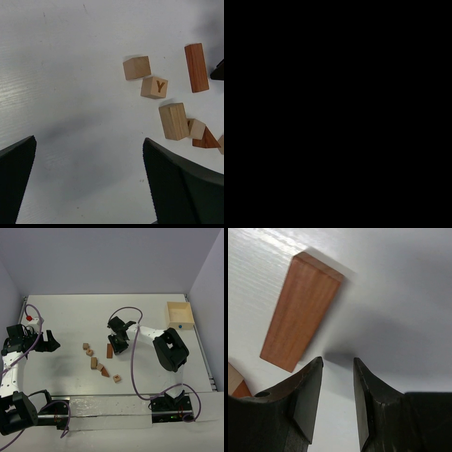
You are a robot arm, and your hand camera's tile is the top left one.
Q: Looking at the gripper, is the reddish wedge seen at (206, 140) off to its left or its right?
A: Relative to my fingers, the reddish wedge seen at (206, 140) is on my right.
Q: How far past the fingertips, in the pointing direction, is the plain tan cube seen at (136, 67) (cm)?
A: The gripper's remaining advance to be level with the plain tan cube seen at (136, 67) is 16.3cm.
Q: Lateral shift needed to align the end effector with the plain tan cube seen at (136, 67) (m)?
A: Laterally, the plain tan cube seen at (136, 67) lies away from the gripper tips by 0.066m to the right.
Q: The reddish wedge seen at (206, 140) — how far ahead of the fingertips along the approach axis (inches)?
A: The fingertips would come level with the reddish wedge seen at (206, 140) after a forward move of 4.3in.
